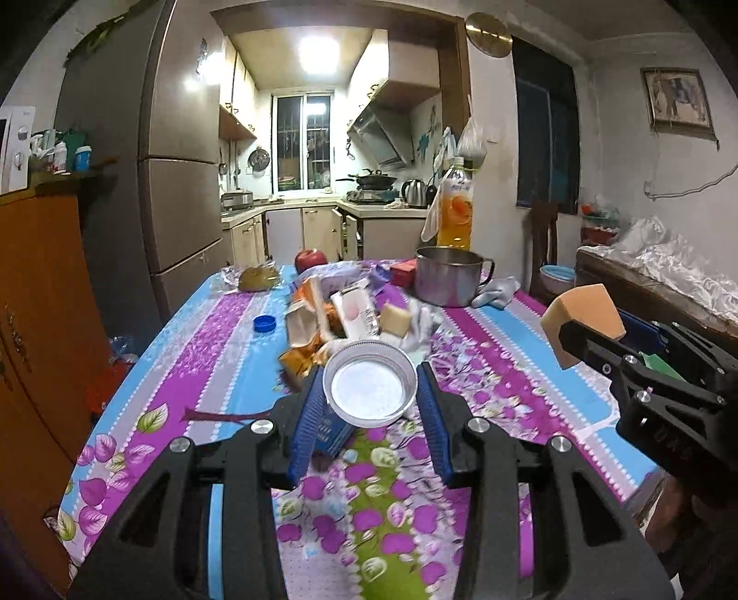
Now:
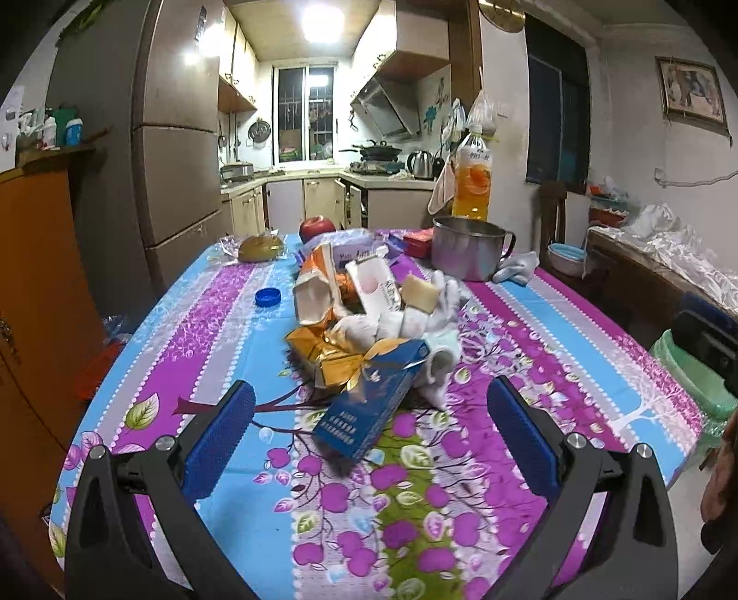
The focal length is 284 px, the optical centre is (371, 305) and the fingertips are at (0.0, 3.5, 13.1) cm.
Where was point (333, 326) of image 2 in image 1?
[319, 348]
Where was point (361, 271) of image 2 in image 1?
[345, 300]
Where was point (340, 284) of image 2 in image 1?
[327, 312]
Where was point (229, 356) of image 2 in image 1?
[230, 373]
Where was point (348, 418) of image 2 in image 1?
[326, 422]
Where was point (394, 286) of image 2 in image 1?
[373, 313]
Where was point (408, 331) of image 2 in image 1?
[382, 352]
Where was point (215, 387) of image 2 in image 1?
[218, 398]
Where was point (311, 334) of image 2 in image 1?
[300, 355]
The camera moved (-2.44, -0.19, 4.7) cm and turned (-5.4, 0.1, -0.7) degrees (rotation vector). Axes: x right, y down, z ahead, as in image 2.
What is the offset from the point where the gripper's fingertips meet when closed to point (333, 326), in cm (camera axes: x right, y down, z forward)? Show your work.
In image 1: (319, 348)
Lens distortion: too large to triangulate
Depth ≈ 29.3 cm
Right of the camera = (x - centre x) * depth / focal length = (333 - 371) * 29.3 / 284 = -3.9 cm
Down from the camera = (y - centre y) * depth / focal length = (326 - 305) * 29.3 / 284 = 2.2 cm
From the fingertips = (right, down, depth) - fingertips = (-3.9, 2.2, 29.3) - (0.0, 3.5, 13.1) = (-3.9, -1.3, 16.2) cm
Would the fingertips close on that exact spot? no
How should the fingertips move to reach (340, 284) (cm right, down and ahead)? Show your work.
In image 1: (327, 312)
Lens distortion: small
Without the rotation = (327, 312) rotated by (5.4, -0.1, 0.7) degrees = (326, 285)
Parallax in x = 326 - 340 = -14 px
Pixels from centre = 326 - 371 = -45 px
Depth = (focal length * move right - pixels from centre * move ahead) / parallax = (284 * (-2.44) - (-45) * 4.7) / (-14) = (-692.96 - (-211.5)) / (-14) = -481.46 / (-14) = 34.4 cm
Right of the camera = (x - centre x) * depth / focal length = (340 - 371) * 34.4 / 284 = -3.8 cm
Down from the camera = (y - centre y) * depth / focal length = (284 - 305) * 34.4 / 284 = -2.5 cm
From the fingertips = (right, down, depth) - fingertips = (-3.8, -2.5, 34.4) - (0.0, 3.5, 13.1) = (-3.8, -6.0, 21.3) cm
Would the fingertips close on that exact spot? no
